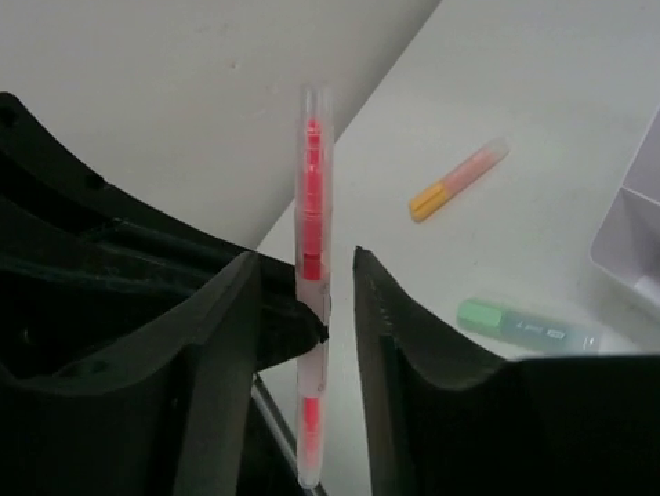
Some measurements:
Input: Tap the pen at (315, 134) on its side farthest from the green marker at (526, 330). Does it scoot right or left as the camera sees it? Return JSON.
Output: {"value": "right"}
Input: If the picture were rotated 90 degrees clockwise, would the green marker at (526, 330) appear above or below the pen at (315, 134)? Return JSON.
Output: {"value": "below"}
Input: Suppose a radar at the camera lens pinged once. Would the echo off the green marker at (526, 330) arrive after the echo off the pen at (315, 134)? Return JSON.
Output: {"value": "yes"}
